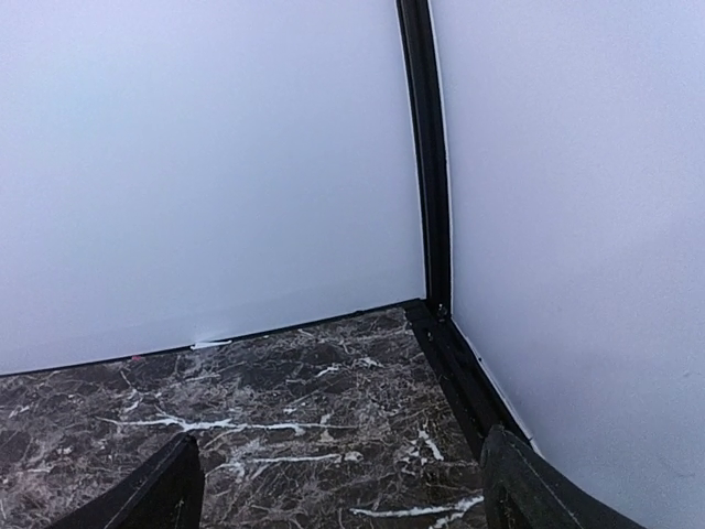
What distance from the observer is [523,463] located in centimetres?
6.6

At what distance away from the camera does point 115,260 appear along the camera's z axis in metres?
0.457

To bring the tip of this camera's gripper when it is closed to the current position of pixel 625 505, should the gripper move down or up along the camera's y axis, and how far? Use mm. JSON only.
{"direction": "down", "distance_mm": 119}

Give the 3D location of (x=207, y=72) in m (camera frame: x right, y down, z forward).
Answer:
(-0.156, -0.224, 0.380)

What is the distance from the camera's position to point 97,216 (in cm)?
42.8

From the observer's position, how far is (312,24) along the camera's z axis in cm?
37.6

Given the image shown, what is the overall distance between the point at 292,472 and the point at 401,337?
0.705 feet

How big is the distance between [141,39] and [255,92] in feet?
0.522

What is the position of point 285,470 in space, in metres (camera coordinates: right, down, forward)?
(-0.052, 0.188, 0.311)

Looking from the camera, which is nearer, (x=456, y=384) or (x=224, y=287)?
(x=456, y=384)

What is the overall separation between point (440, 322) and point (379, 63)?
1.125 ft

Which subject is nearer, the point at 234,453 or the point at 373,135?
the point at 234,453

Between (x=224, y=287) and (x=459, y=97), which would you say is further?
(x=224, y=287)

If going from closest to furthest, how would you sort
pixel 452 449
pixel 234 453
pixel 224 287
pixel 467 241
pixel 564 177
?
pixel 564 177
pixel 452 449
pixel 234 453
pixel 467 241
pixel 224 287

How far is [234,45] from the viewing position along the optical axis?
37.2cm

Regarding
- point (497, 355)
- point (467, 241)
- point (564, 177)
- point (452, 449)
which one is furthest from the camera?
point (467, 241)

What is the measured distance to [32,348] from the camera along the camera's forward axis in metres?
0.489

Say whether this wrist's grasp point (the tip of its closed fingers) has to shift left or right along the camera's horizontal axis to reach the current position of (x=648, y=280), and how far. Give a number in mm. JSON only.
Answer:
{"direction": "right", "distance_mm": 172}

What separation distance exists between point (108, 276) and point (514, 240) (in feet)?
1.674

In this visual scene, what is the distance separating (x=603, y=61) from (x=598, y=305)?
0.512 ft

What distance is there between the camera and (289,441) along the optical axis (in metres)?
0.342

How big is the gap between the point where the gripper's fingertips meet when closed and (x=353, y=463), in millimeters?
251

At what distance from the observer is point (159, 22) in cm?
34.2

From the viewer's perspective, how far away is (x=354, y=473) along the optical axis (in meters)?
0.301

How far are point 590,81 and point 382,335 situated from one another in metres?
0.366

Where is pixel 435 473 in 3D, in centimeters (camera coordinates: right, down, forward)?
(8.0, 17.9, 28.6)

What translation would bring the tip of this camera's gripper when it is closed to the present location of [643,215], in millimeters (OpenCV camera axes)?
(166, -79, 68)
